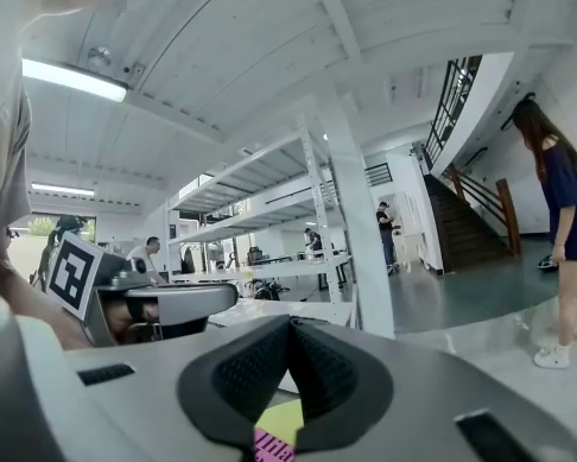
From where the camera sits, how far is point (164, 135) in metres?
1.999

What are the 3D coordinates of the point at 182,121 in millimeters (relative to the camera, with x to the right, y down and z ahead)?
(-1271, -1288, 1729)

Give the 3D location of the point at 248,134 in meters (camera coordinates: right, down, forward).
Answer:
(-0.501, -1.200, 2.031)

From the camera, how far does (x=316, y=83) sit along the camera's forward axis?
1506mm

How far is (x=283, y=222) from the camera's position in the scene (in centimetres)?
187.0

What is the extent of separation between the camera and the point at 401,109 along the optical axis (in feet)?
18.242

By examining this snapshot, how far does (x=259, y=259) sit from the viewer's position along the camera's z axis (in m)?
5.562

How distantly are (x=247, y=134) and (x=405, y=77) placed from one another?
639.4 cm

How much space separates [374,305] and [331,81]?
209.8 cm

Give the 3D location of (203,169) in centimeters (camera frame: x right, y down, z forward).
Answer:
(-139.3, -100.2, 266.6)

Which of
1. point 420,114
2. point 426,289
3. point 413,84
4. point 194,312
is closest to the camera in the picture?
point 194,312

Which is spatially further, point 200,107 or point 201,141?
point 201,141

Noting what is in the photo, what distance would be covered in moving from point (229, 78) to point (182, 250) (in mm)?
5424

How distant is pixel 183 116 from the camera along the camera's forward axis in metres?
1.732

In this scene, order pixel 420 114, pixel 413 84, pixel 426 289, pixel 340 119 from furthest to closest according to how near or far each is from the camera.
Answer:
pixel 420 114
pixel 413 84
pixel 426 289
pixel 340 119

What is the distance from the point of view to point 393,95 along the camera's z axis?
5082mm

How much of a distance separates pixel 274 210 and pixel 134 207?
5.032 meters

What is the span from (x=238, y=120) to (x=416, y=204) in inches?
143.10

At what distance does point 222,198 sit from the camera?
2.054 metres

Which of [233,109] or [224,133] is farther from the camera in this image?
[224,133]

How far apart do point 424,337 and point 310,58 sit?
8.916 ft

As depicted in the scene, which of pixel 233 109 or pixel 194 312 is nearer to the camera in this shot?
pixel 194 312

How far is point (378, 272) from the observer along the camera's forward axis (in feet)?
4.029
